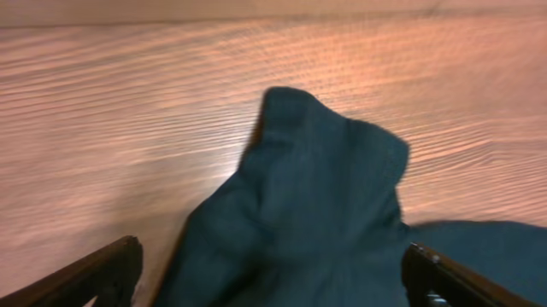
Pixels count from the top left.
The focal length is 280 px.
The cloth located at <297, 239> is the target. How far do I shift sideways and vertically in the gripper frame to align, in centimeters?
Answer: right 1.8 centimeters and down 8.4 centimeters
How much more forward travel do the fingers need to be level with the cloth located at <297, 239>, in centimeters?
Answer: 9.5 centimeters
